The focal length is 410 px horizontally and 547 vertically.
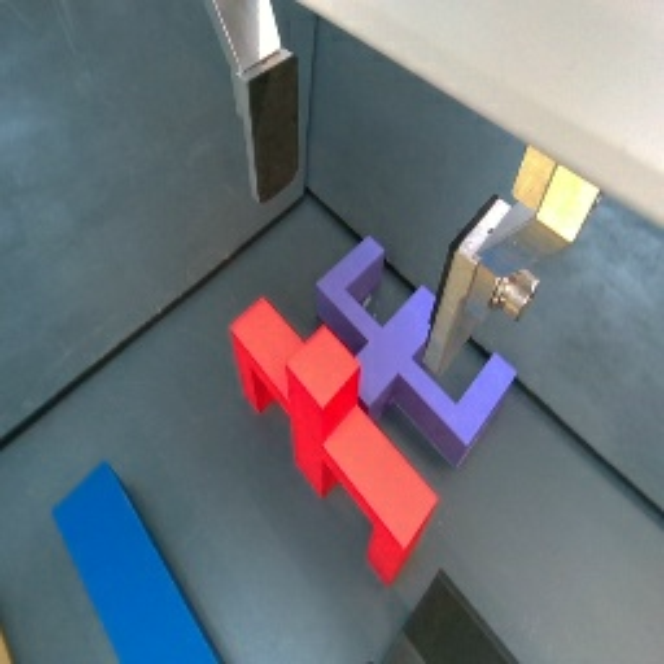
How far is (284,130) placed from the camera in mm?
145

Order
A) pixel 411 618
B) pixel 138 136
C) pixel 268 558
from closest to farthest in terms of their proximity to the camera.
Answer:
pixel 411 618
pixel 268 558
pixel 138 136

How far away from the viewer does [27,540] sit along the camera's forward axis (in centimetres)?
27.7

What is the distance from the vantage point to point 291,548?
0.907 ft

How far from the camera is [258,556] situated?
0.274 meters

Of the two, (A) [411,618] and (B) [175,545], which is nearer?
(A) [411,618]

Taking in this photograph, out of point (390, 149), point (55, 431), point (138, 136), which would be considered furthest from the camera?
point (390, 149)

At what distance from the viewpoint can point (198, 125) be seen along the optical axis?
14.60 inches

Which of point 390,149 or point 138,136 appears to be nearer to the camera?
point 138,136

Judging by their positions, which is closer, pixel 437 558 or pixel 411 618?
pixel 411 618

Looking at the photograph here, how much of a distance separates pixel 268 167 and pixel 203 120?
26.4cm

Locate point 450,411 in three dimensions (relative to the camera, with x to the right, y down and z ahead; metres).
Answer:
(0.090, 0.041, 0.292)

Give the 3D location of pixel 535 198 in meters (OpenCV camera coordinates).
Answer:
(0.054, -0.026, 0.102)

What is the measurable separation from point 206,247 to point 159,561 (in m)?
0.218

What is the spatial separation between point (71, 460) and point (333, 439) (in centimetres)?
20.8

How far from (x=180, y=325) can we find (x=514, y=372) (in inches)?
11.07

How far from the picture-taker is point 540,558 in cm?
27.4

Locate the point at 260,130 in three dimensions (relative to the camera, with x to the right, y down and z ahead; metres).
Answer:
(-0.022, -0.052, 0.138)

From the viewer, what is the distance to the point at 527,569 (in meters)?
0.271

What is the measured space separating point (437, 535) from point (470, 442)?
5.5 cm

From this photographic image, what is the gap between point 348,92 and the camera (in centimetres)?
41.1

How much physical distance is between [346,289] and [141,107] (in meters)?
0.210

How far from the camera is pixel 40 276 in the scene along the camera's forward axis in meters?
0.312
